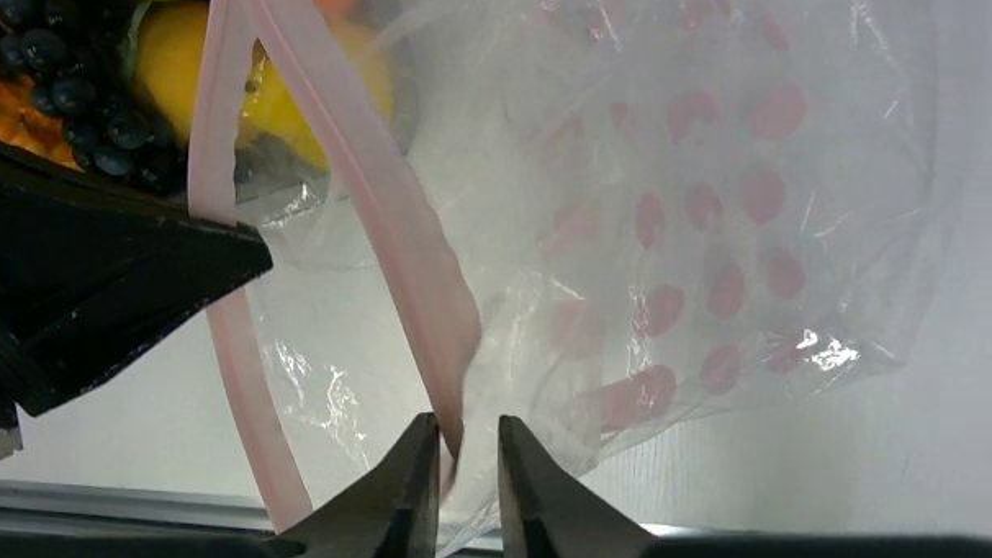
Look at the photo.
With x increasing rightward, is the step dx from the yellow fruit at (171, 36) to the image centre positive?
yes
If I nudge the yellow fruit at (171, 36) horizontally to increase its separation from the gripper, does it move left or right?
left
